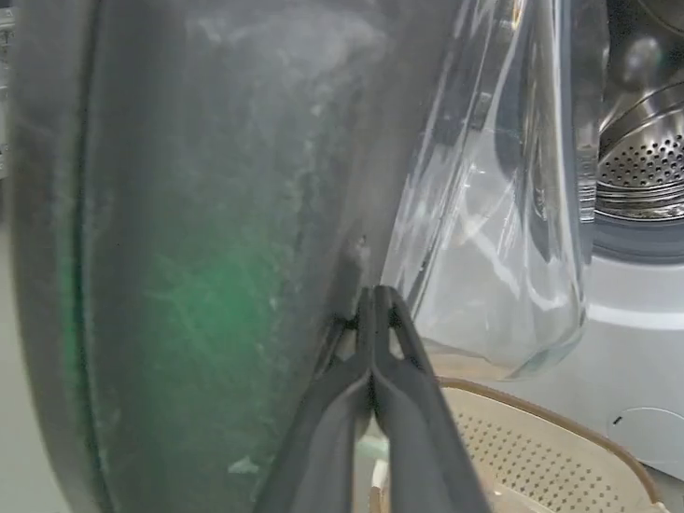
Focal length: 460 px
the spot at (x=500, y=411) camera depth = 0.542m
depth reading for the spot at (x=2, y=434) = 0.600m
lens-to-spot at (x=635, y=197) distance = 0.501m
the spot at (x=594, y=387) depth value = 0.589m
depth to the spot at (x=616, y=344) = 0.543m
